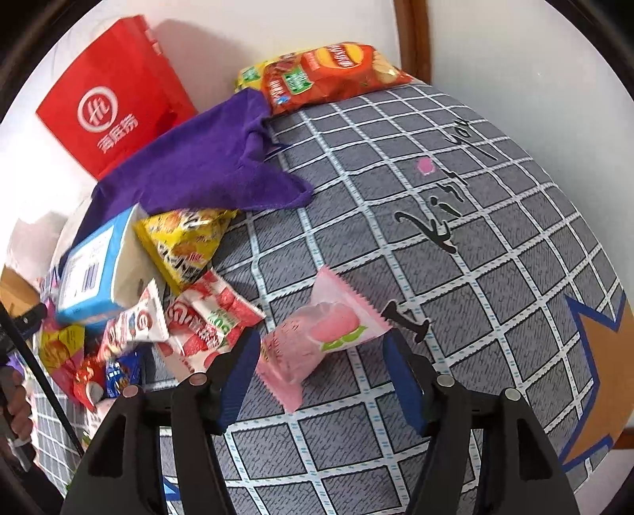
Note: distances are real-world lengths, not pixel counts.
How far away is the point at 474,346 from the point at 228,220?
0.183m

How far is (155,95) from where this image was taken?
23.6cm

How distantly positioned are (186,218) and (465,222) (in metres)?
0.193

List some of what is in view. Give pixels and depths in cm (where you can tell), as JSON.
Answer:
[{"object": "yellow chip bag", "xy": [186, 242], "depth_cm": 14.6}, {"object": "pink peach snack packet", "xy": [317, 337], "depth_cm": 10.1}, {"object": "bedspread", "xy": [456, 317], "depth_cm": 12.4}, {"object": "blue box", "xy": [95, 269]}]

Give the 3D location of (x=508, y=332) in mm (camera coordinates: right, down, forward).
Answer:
(112, 38, 111)

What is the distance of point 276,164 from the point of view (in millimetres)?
222

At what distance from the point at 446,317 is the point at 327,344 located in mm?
74

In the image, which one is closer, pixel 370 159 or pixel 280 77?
pixel 370 159

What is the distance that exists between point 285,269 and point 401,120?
0.688ft

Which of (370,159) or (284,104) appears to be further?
(284,104)

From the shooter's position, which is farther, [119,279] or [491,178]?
[491,178]

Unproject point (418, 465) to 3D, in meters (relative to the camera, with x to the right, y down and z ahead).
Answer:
(0.051, 0.104, 0.090)

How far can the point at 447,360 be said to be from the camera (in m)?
0.114

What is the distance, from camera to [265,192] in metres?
0.182

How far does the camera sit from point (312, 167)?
207 mm

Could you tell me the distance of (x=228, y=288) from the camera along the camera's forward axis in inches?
6.30

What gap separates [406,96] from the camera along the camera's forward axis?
0.252 meters

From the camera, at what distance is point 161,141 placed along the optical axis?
28.6cm
